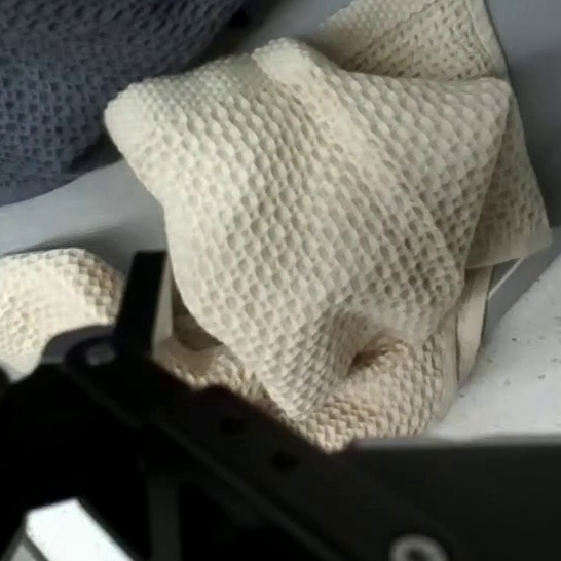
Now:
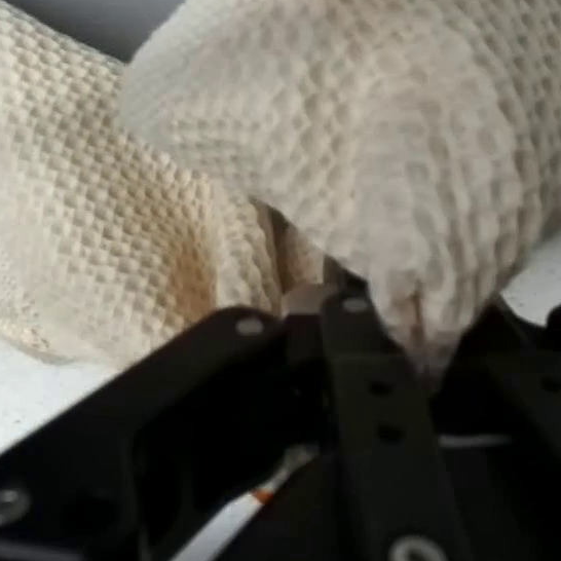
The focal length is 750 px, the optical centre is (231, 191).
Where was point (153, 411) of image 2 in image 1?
on the gripper
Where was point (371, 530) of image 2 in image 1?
on the gripper
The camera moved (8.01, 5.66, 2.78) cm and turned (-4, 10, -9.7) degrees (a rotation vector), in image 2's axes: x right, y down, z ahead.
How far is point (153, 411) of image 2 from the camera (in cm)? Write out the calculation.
Match in image 1: it moves with the camera, so can't triangulate
Depth by eye ≈ 9.9 cm
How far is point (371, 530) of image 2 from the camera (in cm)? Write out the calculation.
Match in image 1: it moves with the camera, so can't triangulate
Depth by eye ≈ 7.2 cm
